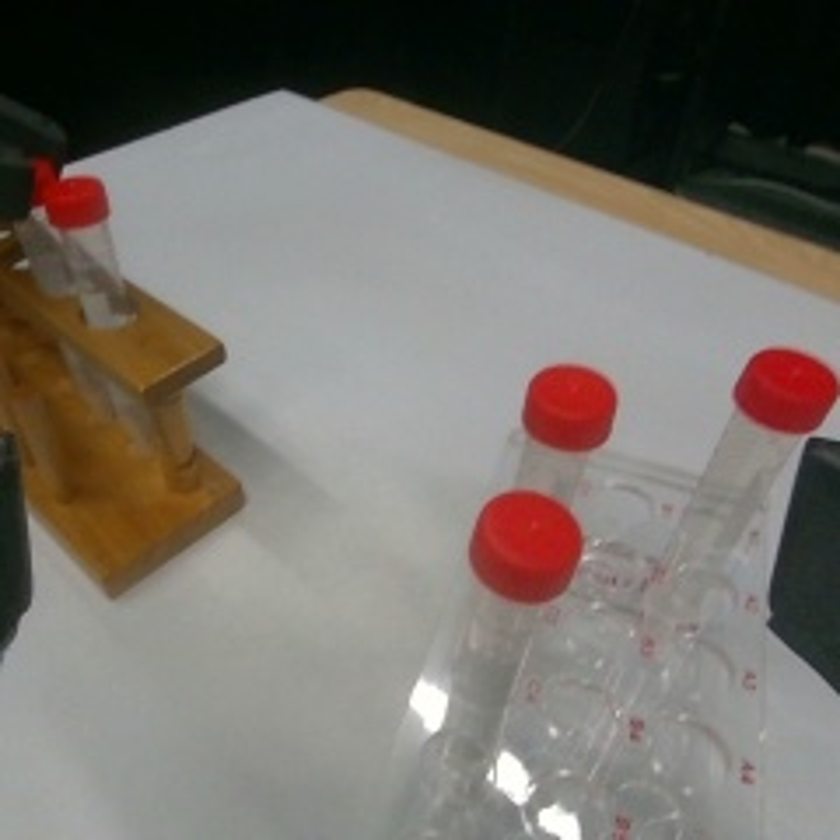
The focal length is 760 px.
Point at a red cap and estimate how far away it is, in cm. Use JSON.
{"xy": [526, 537], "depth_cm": 14.7}
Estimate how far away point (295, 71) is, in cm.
131.5
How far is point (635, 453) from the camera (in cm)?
34.1
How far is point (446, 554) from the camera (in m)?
0.302
